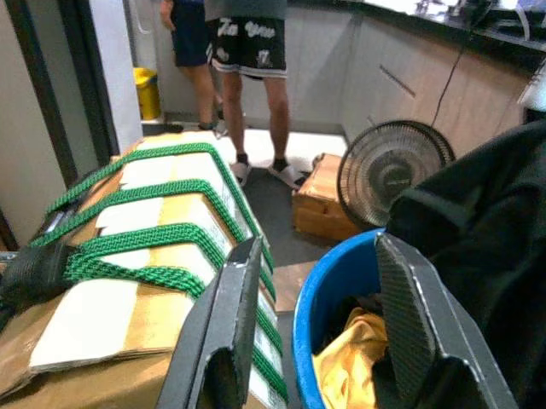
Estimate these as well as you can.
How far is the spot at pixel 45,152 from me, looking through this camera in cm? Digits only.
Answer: 84.5
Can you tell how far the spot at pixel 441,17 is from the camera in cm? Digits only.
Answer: 109.1
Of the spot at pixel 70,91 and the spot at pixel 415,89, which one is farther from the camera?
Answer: spot at pixel 415,89
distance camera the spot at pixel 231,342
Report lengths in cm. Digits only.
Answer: 6.7
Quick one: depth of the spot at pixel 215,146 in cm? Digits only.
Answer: 32.8
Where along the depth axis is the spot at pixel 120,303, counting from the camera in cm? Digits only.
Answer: 17.6
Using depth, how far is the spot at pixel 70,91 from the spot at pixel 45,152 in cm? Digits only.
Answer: 16.2
